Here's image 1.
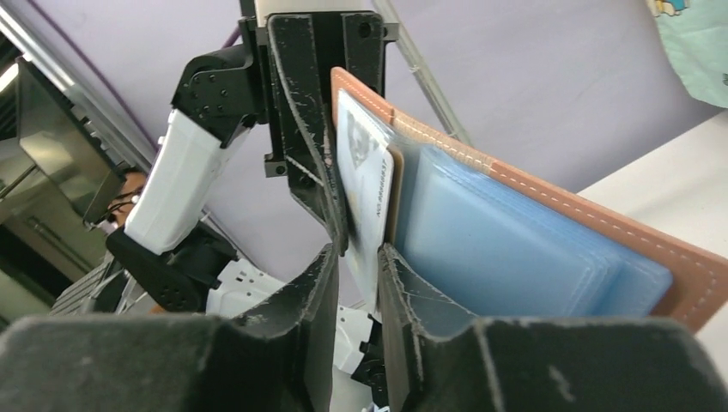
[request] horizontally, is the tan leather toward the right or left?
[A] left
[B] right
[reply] [B] right
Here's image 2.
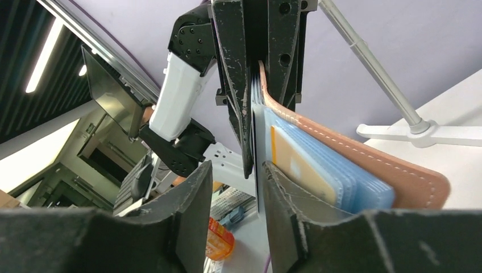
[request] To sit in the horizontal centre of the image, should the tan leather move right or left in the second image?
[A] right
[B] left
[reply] [B] left
